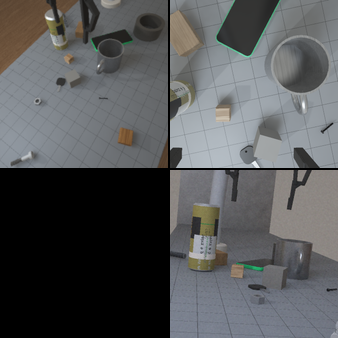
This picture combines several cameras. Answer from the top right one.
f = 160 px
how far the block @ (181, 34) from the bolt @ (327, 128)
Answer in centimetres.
approx. 29.2 cm
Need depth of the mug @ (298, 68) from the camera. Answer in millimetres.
approx. 282 mm
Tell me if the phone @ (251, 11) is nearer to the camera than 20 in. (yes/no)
yes
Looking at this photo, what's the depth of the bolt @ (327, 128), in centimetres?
approx. 29.6 cm
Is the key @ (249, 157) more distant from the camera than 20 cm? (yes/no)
yes
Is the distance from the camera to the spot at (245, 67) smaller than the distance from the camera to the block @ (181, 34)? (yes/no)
no
